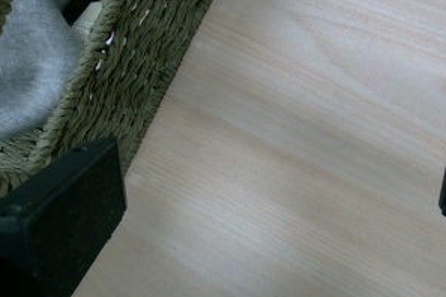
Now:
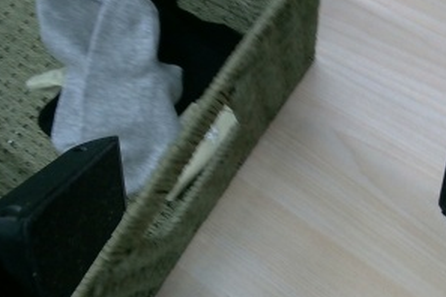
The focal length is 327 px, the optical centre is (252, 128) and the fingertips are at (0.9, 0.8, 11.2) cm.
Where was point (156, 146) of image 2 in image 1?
[43, 63]
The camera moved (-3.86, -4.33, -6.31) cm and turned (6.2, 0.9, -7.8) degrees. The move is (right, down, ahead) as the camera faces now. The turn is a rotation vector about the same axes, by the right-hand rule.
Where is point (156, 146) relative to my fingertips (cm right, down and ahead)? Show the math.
Same point in image 1: (43, 63)
Lens distortion: small
With the camera's turn undone = (43, 63) rotated by (-6.2, -0.9, 7.8) degrees = (48, 71)
Parallax in x = 48 - 156 = -108 px
Pixels from centre = 48 - 252 = -204 px
Depth = (focal length * move right - pixels from centre * move ahead) / parallax = (327 * (-3.86) - (-204) * (-6.31)) / (-108) = (-1262.22 - 1287.24) / (-108) = -2549.46 / (-108) = 23.6 cm
Right of the camera = (x - centre x) * depth / focal length = (156 - 252) * 23.6 / 327 = -6.9 cm
Down from the camera = (y - centre y) * depth / focal length = (146 - 128) * 23.6 / 327 = 1.3 cm
From the fingertips = (right, down, depth) - fingertips = (-6.9, 1.3, 23.6) - (0.9, 0.8, 11.2) = (-7.8, 0.5, 12.4) cm
Would closing now pinch that exact spot? no
